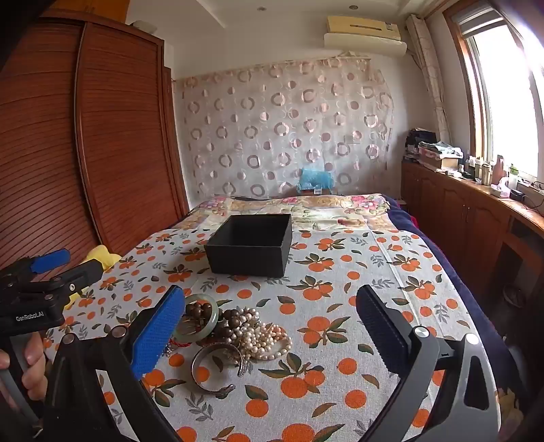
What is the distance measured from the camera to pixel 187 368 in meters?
0.183

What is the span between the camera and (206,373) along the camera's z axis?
180mm

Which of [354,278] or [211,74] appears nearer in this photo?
[354,278]

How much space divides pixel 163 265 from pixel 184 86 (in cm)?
237.9

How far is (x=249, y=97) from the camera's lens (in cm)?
185.7

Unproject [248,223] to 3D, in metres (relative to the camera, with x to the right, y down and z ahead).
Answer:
(-0.047, -0.011, 0.426)

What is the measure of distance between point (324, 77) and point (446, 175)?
146.6 centimetres

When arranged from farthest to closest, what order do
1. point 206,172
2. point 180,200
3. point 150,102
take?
point 206,172 → point 180,200 → point 150,102

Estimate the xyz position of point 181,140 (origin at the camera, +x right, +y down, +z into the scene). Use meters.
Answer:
(-1.046, -1.033, 2.135)

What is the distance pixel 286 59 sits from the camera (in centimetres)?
163.7

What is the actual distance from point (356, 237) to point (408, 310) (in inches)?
8.15

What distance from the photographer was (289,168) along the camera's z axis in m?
2.135

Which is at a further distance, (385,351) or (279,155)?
(279,155)

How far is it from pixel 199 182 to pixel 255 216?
2144 millimetres

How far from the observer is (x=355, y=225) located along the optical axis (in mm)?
1083

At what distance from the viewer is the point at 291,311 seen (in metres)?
0.258

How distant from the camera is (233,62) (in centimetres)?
171.5

